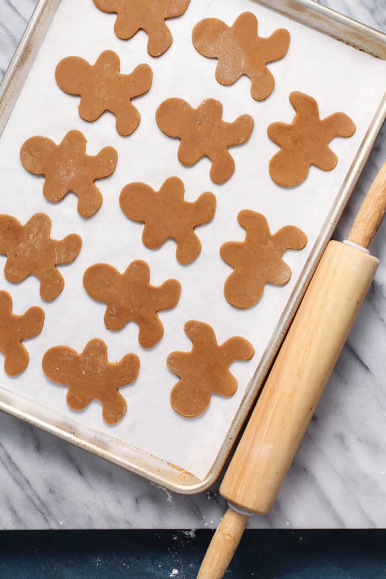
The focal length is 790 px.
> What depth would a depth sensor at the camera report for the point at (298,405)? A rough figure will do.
68 centimeters
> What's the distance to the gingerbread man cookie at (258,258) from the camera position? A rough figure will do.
72 centimeters
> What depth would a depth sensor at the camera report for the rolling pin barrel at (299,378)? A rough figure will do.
68 centimeters
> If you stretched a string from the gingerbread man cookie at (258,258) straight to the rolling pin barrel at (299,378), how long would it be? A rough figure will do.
12 centimeters
